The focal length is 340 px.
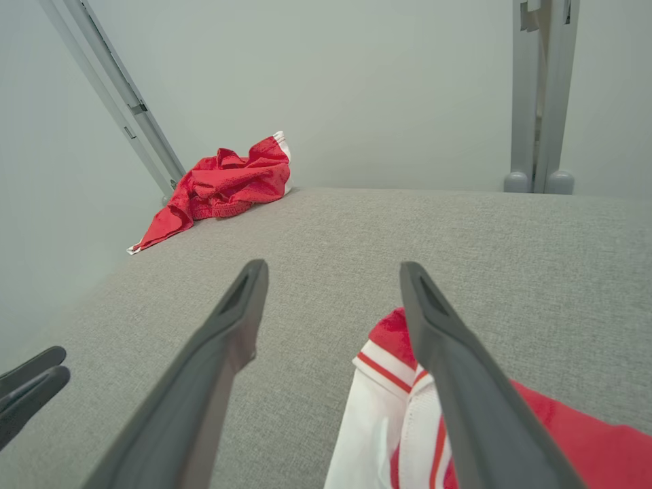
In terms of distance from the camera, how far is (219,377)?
0.070 meters

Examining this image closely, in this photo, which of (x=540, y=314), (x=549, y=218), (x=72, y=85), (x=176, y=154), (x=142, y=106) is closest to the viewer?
(x=540, y=314)

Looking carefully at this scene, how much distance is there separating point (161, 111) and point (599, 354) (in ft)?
3.636

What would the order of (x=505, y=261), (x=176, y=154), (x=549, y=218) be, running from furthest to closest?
(x=176, y=154)
(x=549, y=218)
(x=505, y=261)

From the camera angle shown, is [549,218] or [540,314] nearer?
[540,314]

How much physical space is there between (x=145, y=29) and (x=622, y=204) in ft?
3.297

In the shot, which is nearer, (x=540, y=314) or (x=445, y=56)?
(x=540, y=314)

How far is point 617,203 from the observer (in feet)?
0.995

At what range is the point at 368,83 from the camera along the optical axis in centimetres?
62.7

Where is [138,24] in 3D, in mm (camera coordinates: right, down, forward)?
(-464, -546, 800)

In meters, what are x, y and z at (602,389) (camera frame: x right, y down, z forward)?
(0.152, 0.080, 0.181)

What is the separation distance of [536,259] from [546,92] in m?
0.384

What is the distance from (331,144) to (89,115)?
0.637 metres

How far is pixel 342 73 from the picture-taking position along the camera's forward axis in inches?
25.13

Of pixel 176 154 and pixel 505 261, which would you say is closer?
pixel 505 261

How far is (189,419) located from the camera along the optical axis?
2.39 inches

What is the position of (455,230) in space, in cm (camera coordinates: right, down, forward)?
(12.4, -1.3, 32.2)

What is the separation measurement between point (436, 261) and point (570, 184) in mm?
435

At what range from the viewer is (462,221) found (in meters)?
0.331

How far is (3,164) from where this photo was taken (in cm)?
71.0

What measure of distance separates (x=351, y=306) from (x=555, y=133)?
490 mm

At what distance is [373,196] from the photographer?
1.452ft

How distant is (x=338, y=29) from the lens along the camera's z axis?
1.934ft
